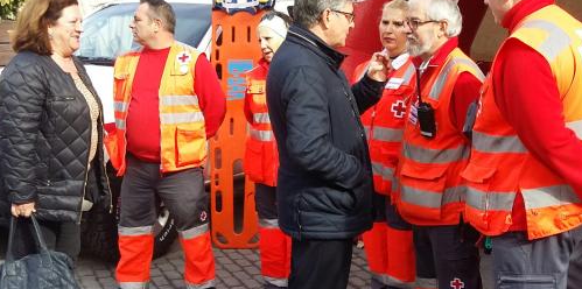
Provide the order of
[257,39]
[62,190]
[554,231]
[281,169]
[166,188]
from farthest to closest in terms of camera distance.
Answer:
[257,39], [166,188], [62,190], [281,169], [554,231]

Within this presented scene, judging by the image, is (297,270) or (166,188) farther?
(166,188)

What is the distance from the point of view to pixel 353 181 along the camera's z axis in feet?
10.6

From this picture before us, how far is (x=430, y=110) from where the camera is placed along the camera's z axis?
3587mm

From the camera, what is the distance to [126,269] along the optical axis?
5.12 metres

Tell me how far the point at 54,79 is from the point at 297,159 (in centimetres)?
147

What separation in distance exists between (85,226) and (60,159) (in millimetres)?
1793

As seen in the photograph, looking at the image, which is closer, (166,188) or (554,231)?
(554,231)

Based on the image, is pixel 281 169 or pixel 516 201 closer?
pixel 516 201

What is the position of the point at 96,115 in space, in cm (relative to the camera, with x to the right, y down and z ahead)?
(-99, -15, 434)

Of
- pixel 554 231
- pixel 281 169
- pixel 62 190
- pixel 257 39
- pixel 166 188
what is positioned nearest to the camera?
pixel 554 231

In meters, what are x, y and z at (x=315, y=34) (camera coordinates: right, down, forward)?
(0.10, -0.44, 3.34)

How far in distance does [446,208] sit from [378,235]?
1.10m

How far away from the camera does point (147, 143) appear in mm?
4921

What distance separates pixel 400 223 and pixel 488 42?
4.76 meters

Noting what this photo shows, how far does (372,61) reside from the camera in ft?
12.9

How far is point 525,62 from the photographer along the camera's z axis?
280 cm

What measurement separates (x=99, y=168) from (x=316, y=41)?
172cm

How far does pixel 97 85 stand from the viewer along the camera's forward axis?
19.3ft

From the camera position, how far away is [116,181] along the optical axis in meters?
5.72

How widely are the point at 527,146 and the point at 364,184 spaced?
724 mm

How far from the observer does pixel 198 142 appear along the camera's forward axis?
500 cm

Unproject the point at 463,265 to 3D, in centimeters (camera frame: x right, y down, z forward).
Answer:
(73, 51, 356)
